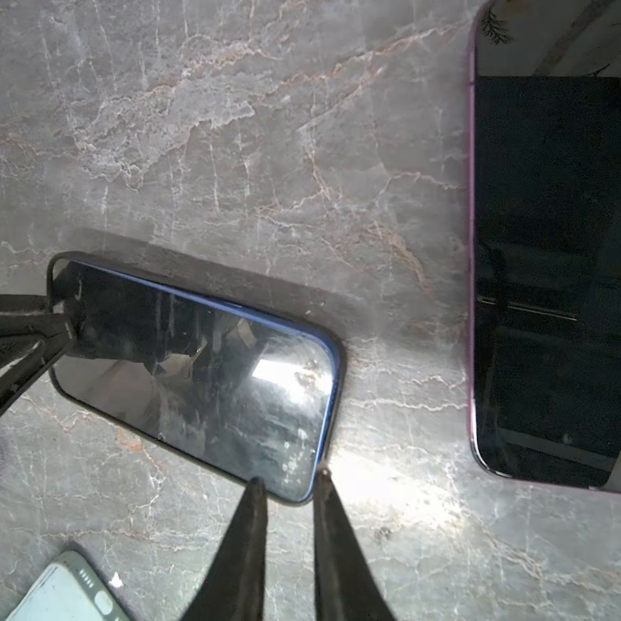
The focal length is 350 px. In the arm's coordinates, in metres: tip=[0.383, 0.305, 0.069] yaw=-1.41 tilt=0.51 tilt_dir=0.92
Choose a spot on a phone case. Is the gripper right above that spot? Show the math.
Phone case: at (340, 370)
Spot straight below the gripper: (326, 424)
Gap right in the picture ≈ 0.004 m
Gap up in the picture ≈ 0.019 m
Picture right, in the arm's axes = (cos(yaw), sin(yaw)) = (cos(-1.41), sin(-1.41)) = (0.160, -0.987)
Picture up, in the arm's axes = (-sin(yaw), cos(yaw)) = (0.987, 0.160)
Move = gap right · picture right + gap up · picture up = 0.004 · (0.160, -0.987) + 0.019 · (0.987, 0.160) = (0.019, -0.001) m
Goal = tip + move = (0.383, 0.305) + (0.019, -0.001) = (0.402, 0.304) m
Distance to move = √(0.019² + (-0.001)²) = 0.019 m
Lined up (within 0.02 m)? 0.019 < 0.02, so yes
